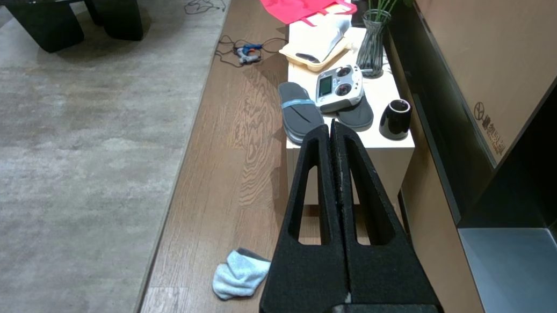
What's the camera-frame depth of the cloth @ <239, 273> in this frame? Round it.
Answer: 113 cm
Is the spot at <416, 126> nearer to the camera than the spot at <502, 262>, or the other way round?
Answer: The spot at <502, 262>
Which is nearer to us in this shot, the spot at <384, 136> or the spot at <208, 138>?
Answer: The spot at <384, 136>
